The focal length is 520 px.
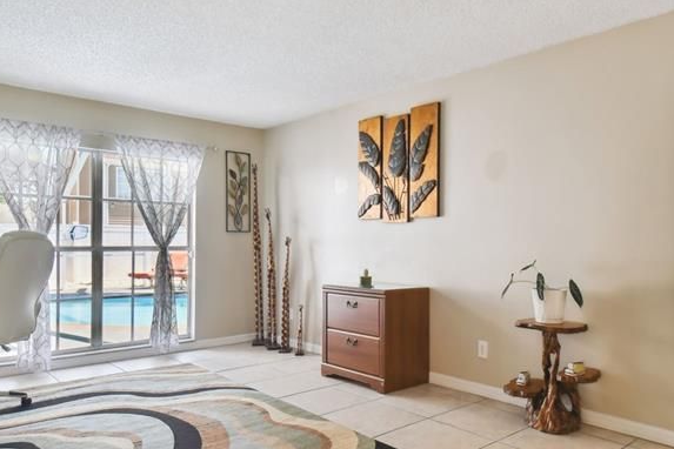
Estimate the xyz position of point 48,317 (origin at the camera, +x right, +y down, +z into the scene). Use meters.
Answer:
(-2.40, 0.79, 4.43)

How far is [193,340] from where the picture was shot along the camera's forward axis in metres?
5.41

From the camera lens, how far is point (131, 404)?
349cm

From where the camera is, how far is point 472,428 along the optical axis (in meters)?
3.05

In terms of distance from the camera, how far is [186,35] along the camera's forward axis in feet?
10.9

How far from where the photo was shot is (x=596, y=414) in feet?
10.1

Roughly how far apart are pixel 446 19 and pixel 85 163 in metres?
3.59

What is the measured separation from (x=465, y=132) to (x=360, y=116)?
47.6 inches

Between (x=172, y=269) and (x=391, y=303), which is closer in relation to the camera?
(x=391, y=303)

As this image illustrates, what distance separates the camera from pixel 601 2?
2.78 m

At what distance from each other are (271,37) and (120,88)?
1.82 meters

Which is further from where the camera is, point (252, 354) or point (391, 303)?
point (252, 354)

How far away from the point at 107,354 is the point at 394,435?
10.3 feet

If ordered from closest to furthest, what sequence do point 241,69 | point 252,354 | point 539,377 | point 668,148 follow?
1. point 668,148
2. point 539,377
3. point 241,69
4. point 252,354

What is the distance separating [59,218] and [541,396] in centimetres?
420

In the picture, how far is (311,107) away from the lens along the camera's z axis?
16.6ft

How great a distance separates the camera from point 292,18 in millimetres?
3052

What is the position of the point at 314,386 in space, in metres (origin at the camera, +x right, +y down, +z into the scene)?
(-0.17, 1.26, 4.00)

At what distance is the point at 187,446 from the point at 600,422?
242 centimetres

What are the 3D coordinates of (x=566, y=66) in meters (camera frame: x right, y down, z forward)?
(1.47, -1.00, 3.32)

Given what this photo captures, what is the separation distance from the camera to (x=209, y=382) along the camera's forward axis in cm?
406

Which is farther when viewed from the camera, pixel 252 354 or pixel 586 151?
pixel 252 354

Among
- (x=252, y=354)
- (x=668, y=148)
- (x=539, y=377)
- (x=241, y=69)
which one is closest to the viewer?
(x=668, y=148)
